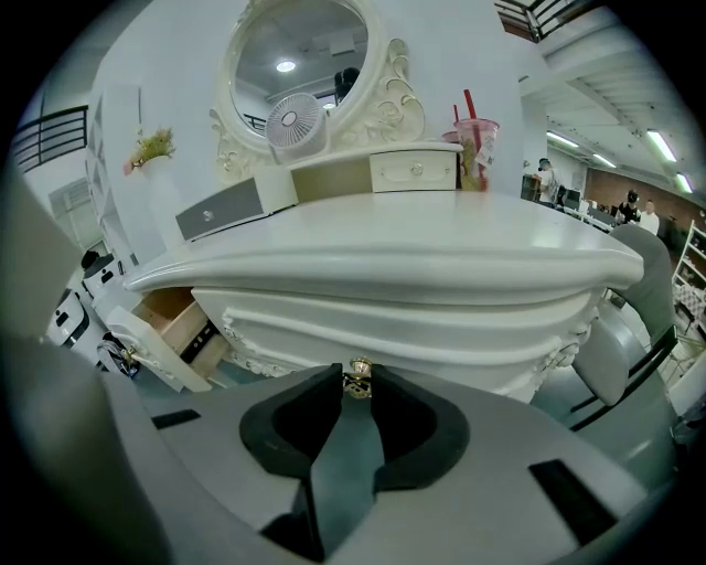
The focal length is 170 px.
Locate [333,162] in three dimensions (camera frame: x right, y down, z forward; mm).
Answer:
(-42, -252, 296)

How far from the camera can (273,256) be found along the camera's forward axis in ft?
0.30

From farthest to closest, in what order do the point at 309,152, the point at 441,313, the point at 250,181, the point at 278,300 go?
the point at 309,152 → the point at 250,181 → the point at 278,300 → the point at 441,313

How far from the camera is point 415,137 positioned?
0.31 m

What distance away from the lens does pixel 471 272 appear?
0.06m

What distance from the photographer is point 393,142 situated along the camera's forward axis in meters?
0.33

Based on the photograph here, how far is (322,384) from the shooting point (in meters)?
0.08

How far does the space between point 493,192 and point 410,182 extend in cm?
17.8

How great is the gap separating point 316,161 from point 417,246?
35.2 centimetres

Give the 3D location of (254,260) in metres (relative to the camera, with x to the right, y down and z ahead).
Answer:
(-0.065, -0.016, 0.097)

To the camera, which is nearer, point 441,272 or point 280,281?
point 441,272

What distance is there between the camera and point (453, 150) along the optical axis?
23.7cm

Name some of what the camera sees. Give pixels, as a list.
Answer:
- knob (356, 377)

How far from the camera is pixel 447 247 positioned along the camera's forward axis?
0.07 metres

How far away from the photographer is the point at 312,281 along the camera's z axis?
87 mm

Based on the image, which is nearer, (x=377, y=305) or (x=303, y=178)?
(x=377, y=305)

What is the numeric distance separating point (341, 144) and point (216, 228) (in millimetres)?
353

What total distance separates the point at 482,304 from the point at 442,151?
0.33 meters
